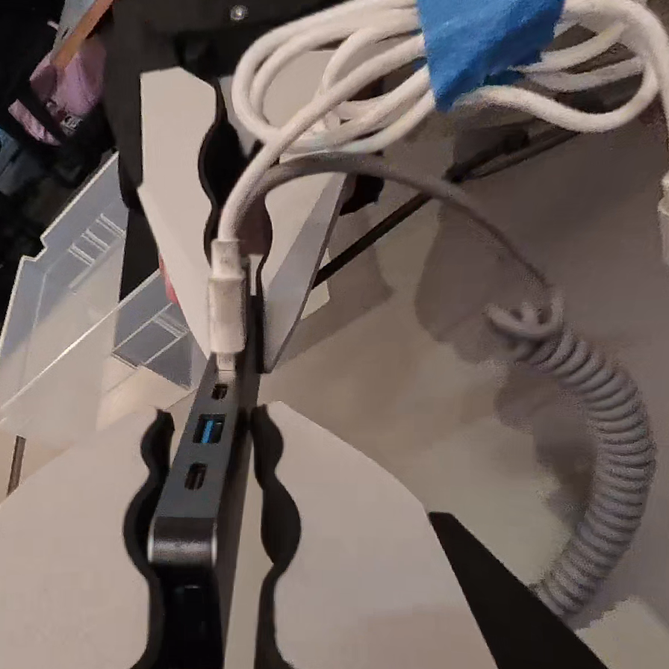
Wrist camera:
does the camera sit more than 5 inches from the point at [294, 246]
yes

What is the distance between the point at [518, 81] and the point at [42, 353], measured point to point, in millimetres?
The vector from the point at [518, 81] to the point at [42, 353] has a length of 497 millimetres.

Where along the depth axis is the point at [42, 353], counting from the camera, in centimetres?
The z-distance from the camera to the point at [42, 353] is 52.6 centimetres.

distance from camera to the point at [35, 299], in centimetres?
From the viewpoint of this photo, the point at [35, 299] is 55.5 centimetres away.

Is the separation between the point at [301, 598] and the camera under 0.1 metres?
yes

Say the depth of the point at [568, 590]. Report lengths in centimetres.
The estimated depth of the point at [568, 590] from the camera is 22.9 centimetres.

